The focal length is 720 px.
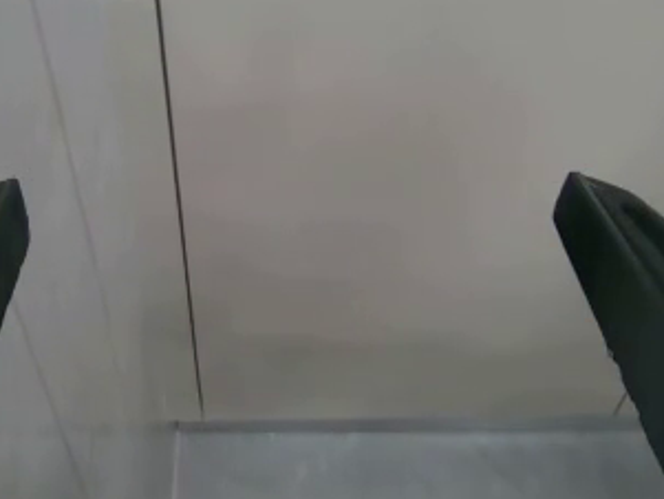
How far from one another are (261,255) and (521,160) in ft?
0.697

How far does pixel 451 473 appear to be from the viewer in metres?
0.772

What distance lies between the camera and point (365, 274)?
615 mm

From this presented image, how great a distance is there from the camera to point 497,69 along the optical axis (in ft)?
1.606

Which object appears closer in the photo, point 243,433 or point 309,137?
point 309,137

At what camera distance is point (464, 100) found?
50.3cm

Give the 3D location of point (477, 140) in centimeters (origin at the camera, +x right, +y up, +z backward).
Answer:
(10.2, 7.8, -52.9)

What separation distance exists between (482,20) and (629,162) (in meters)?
0.175

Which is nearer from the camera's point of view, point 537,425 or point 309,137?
point 309,137

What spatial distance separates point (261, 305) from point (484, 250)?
19.4 cm

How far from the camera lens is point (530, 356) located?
719mm

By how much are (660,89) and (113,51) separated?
1.213 feet

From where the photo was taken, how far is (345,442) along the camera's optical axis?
783 mm

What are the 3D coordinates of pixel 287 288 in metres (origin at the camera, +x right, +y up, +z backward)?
(-0.040, -0.033, -0.620)

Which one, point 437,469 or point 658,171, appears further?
point 437,469

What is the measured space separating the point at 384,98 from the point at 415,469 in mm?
435

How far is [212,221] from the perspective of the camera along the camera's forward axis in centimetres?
55.7

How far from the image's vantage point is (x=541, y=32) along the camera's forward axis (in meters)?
0.474

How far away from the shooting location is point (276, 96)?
19.00 inches

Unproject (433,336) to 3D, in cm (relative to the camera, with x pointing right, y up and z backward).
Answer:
(9.1, -8.1, -68.4)

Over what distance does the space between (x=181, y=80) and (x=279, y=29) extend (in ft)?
0.241
